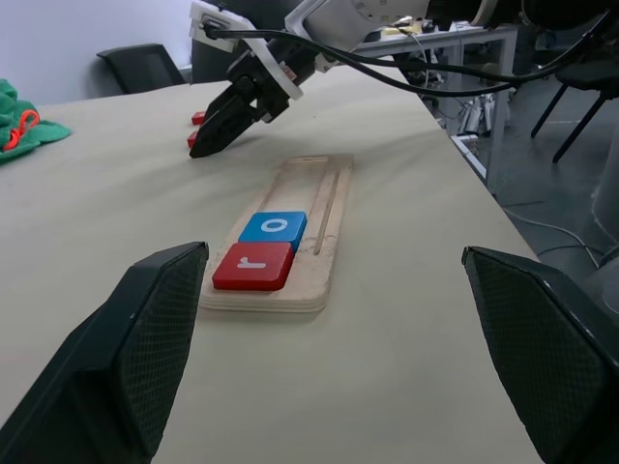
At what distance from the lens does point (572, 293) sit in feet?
0.225

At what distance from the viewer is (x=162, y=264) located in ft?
0.256

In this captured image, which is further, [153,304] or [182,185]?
[182,185]

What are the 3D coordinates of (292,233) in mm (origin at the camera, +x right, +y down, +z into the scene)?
(-9, 0, 200)

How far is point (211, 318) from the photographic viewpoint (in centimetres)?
17.0

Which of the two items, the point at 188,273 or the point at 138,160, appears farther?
the point at 138,160

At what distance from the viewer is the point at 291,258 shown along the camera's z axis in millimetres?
187

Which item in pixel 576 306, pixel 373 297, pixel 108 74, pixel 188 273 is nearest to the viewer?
pixel 576 306

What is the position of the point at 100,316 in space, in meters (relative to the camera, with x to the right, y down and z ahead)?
(-0.035, 0.014, 0.064)

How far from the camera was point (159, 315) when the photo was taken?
2.75 inches

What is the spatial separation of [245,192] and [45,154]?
302mm

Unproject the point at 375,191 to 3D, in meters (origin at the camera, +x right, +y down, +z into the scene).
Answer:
(0.045, -0.028, 0.254)

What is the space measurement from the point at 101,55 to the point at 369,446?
1.148 metres

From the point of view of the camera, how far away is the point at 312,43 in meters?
0.298

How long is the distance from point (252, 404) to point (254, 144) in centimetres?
27.8

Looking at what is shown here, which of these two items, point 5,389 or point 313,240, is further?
point 313,240

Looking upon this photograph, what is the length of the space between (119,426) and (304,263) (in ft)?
0.418

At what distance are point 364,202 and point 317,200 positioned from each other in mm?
31

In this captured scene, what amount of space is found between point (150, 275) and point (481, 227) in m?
0.181

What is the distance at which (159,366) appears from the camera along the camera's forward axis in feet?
0.230

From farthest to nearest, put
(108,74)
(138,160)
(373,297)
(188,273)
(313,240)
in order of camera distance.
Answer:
(108,74)
(138,160)
(313,240)
(373,297)
(188,273)

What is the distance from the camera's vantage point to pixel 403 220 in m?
0.219

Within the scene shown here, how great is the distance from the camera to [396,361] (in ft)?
0.446
